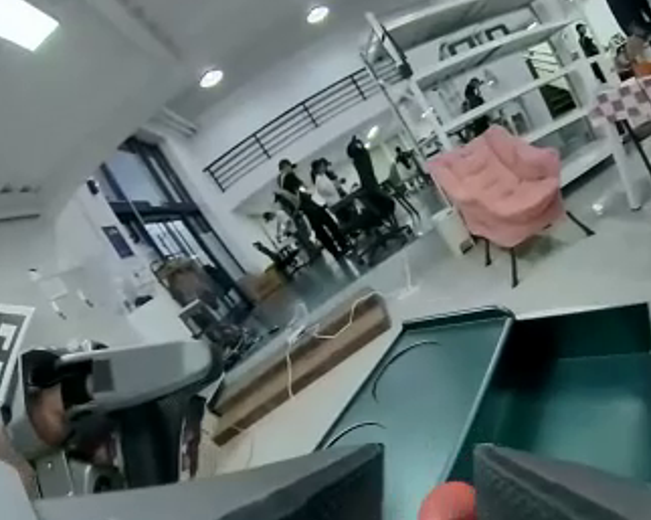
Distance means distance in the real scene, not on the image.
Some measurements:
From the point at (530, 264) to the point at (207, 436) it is 2.93 m.
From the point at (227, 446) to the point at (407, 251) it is 2.35 m.
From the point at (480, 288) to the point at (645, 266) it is 1.04 m.
